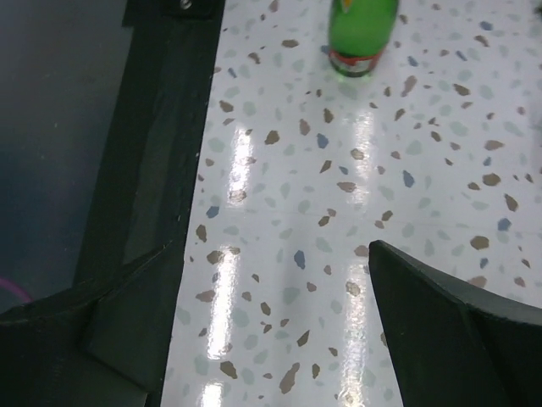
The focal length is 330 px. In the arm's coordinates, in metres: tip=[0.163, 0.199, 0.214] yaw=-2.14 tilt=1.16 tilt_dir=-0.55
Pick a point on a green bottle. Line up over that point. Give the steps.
Green bottle: at (362, 25)
Going straight down, the gripper lands at: (285, 281)
Error right in the image ≈ 0.077 m
Error up in the image ≈ 0.234 m
Image right, in the arm's axes = (cos(yaw), sin(yaw)) = (cos(-2.14), sin(-2.14)) = (-0.539, -0.842)
Image up, in the arm's axes = (-sin(yaw), cos(yaw)) = (0.842, -0.539)
Move = error right × image right + error up × image up = 0.077 × (-0.539, -0.842) + 0.234 × (0.842, -0.539) = (0.156, -0.191) m
Target = tip + move = (0.163, 0.199) + (0.156, -0.191) = (0.319, 0.008) m
Distance to move = √(0.156² + (-0.191)²) = 0.247 m
Lined up to begin with (within 0.02 m)? 0.247 ≥ 0.02, so no
